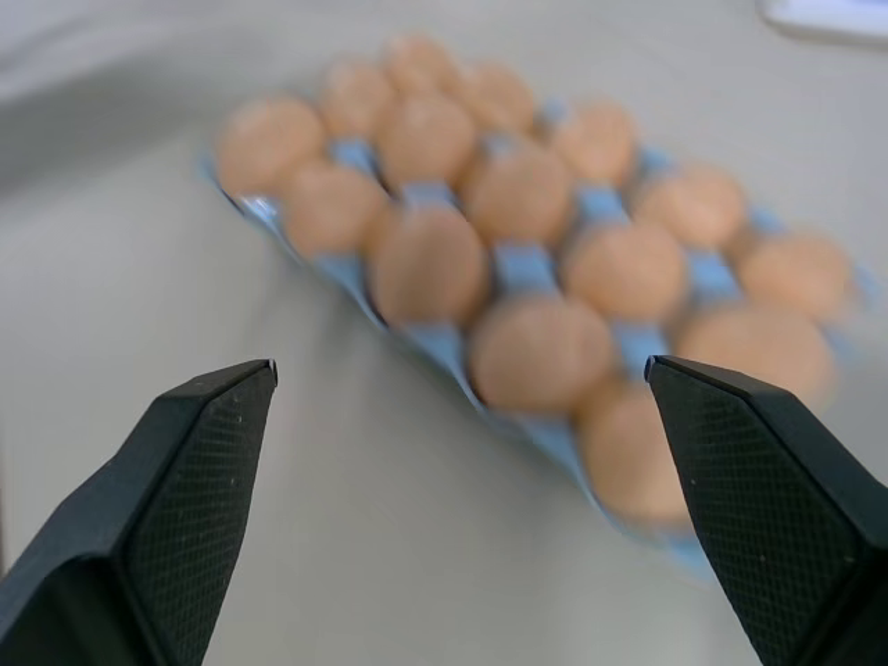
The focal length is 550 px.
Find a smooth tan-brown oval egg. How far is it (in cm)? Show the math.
Pixel: (251, 165)
Endpoints: (219, 184), (310, 107)
Size in pixels = sqrt((310 - 219)^2 + (184 - 107)^2) = 119 px
True size ≈ 4.8 cm
Distance from the camera = focal length * true size / size in pixels = 550 * 4.8 / 119 = 22.2 cm
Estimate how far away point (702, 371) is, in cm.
8.7
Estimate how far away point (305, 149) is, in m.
0.214
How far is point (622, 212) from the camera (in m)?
0.193
